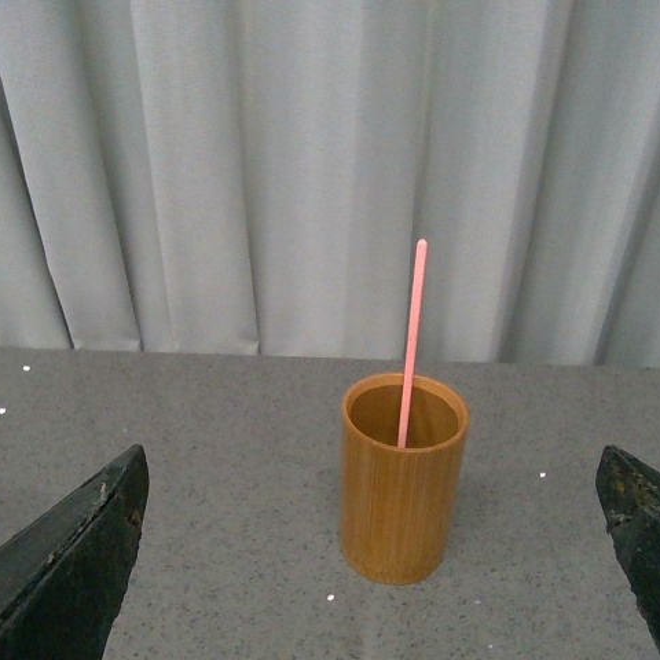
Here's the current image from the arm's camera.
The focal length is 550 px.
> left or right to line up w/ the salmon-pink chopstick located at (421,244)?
Right.
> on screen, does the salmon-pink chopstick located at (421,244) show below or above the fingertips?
Above.
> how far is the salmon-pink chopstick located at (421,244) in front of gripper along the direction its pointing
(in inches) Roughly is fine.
~11 inches.
